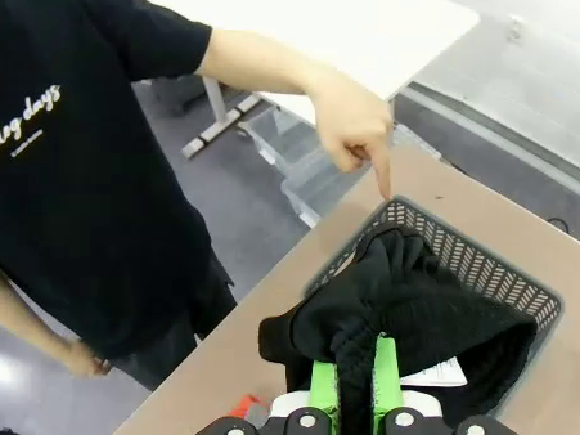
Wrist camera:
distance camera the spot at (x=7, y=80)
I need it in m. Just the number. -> 0.444
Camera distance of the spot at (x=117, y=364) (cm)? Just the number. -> 88.3
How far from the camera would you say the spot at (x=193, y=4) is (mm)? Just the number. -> 1355
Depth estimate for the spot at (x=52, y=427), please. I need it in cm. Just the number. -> 155.6
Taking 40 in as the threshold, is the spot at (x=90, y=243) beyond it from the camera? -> No
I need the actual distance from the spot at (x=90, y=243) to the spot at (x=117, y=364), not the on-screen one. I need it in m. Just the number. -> 0.373
